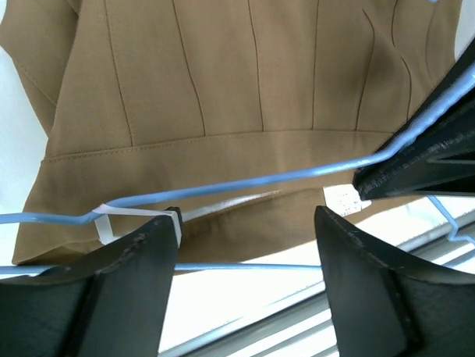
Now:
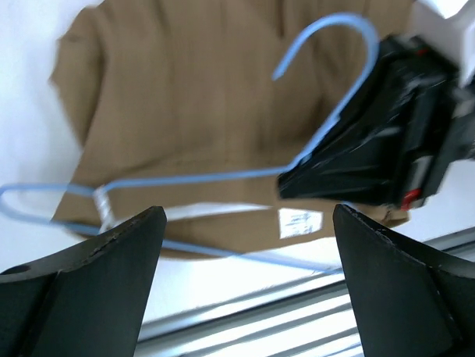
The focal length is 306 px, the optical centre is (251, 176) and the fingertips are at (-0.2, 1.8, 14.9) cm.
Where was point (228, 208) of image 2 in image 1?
[264, 193]
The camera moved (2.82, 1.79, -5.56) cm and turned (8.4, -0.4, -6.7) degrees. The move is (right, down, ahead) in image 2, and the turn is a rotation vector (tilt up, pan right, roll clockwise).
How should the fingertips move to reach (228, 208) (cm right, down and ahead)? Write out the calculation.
Match in image 1: (264, 193)
Lens distortion: small
Corrected for the turn = (264, 193) rotated by (-8.4, 0.4, 6.7) degrees = (262, 240)
Parallax in x = 262 - 228 = 34 px
Pixels from centre = 262 - 251 = 11 px
Depth = (focal length * move right - pixels from centre * move ahead) / parallax = (306 * 2.82 - 11 * (-5.56)) / 34 = (862.92 - (-61.16)) / 34 = 924.08 / 34 = 27.2 cm
Right of the camera = (x - centre x) * depth / focal length = (228 - 251) * 27.2 / 306 = -2.0 cm
Down from the camera = (y - centre y) * depth / focal length = (208 - 176) * 27.2 / 306 = 2.8 cm
Offset = (right, down, depth) - fingertips = (-2.0, 2.8, 27.2) - (-0.2, 1.8, 14.9) = (-1.8, 1.0, 12.3) cm
Between the fingers? no
